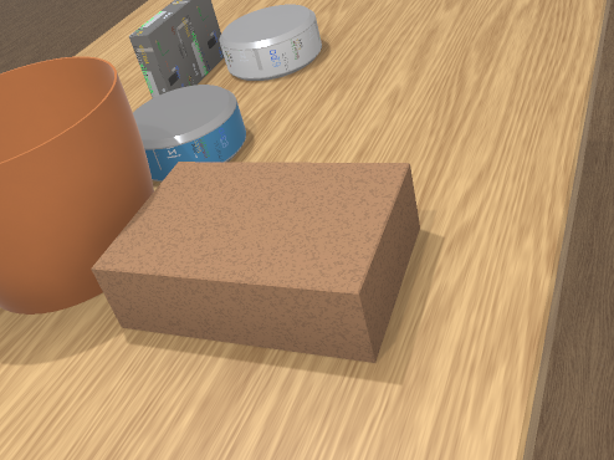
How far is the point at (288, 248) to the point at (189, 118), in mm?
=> 186 millimeters.
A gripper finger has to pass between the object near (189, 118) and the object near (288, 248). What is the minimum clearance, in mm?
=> 46 millimeters.
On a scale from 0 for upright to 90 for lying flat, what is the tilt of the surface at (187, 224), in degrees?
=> 90°.
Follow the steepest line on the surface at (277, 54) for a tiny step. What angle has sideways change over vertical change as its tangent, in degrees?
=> 0°.
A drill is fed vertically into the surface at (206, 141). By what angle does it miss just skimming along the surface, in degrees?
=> 1°.
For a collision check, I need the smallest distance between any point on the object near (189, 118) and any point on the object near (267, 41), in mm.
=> 62 millimeters.
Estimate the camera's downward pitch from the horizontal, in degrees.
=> 37°.
